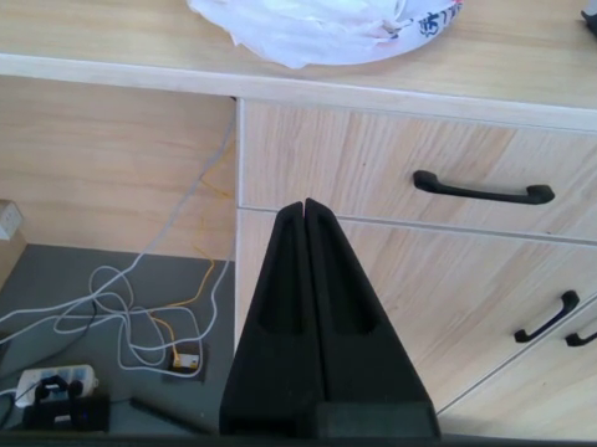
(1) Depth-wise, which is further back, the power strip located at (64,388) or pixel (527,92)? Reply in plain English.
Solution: The power strip located at (64,388), I'd say.
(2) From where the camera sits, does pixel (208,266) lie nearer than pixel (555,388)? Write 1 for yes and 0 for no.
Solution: 0
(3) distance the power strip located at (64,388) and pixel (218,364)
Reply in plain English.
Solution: Just about 37.4 cm.
